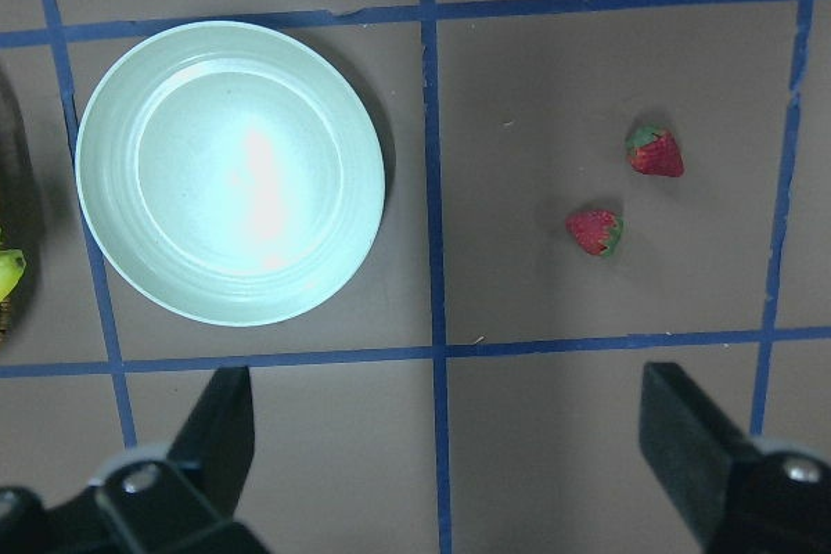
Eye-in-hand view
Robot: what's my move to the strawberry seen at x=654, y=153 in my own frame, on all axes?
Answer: Right: 5.6 inches; up: 1.1 inches; forward: 10.3 inches.
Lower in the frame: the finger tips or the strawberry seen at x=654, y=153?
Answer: The finger tips.
